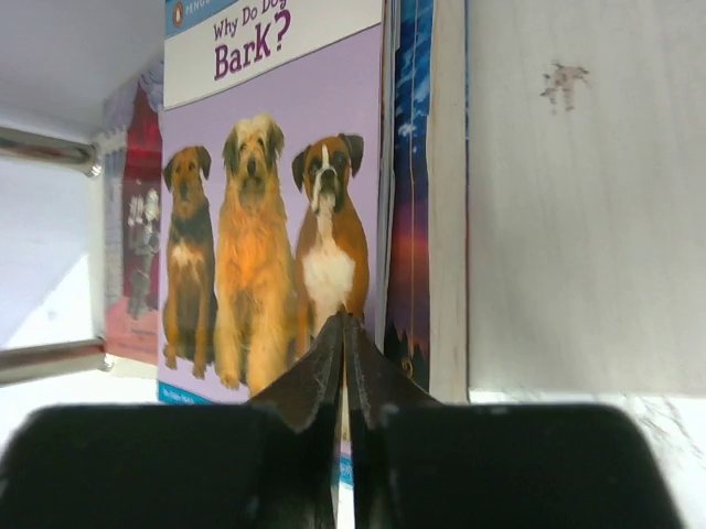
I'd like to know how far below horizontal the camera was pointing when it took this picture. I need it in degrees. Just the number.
56

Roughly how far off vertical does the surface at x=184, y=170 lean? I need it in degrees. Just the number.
87

